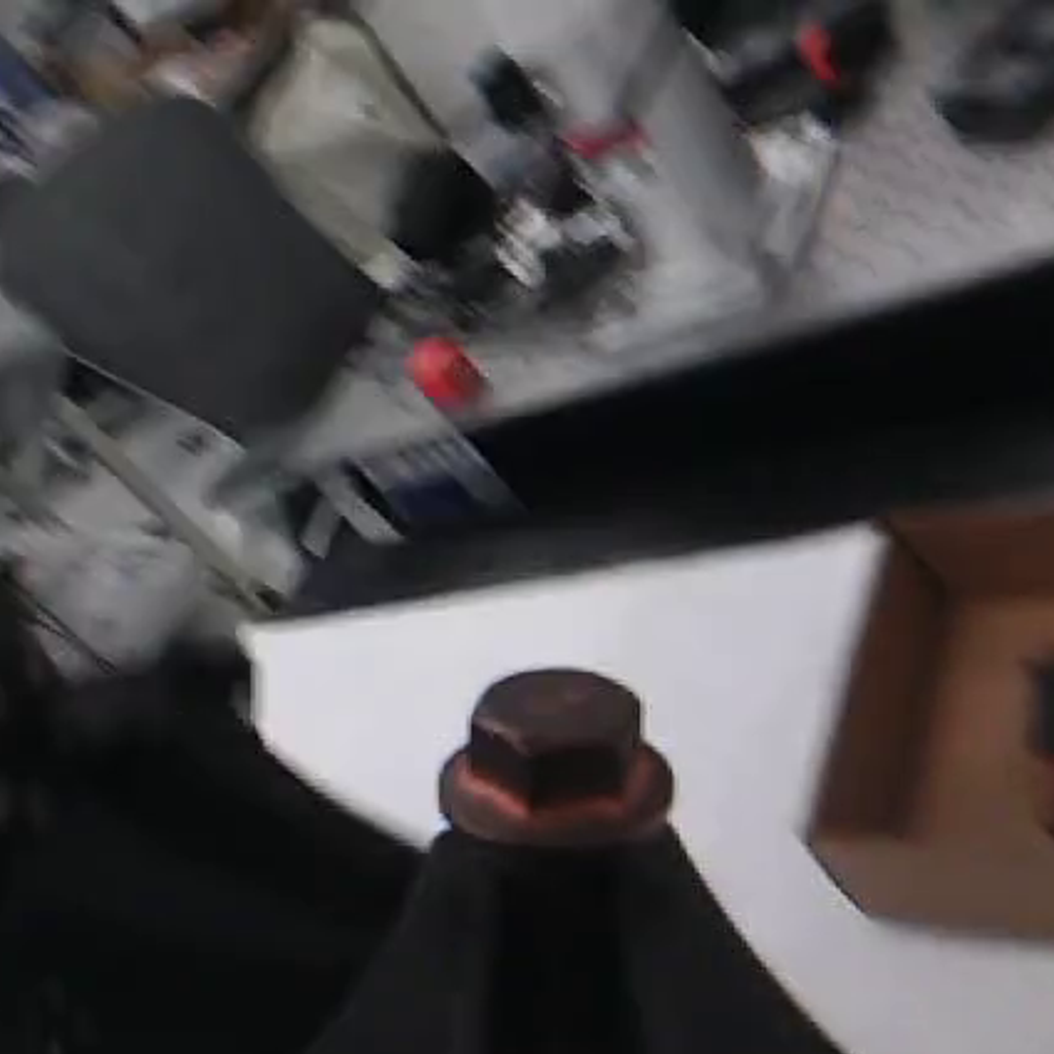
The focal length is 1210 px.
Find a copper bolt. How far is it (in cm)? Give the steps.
Position in the image: (559, 770)
Edge pixels: (556, 670), (556, 844)
Apparent size = 844 - 670 = 174 px
Physical size ≈ 1.4 cm
Depth = focal length · physical size / apparent size = 1210 · 1.4 / 174 = 9.7 cm
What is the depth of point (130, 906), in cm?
21.7
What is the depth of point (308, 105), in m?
3.33
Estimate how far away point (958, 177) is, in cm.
65.1
